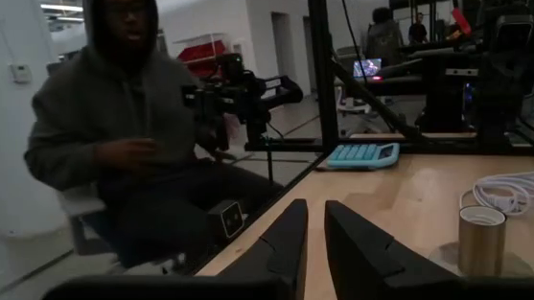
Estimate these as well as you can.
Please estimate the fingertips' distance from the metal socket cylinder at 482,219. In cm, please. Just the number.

25

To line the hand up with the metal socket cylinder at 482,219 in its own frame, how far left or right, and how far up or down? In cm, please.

right by 17 and down by 10

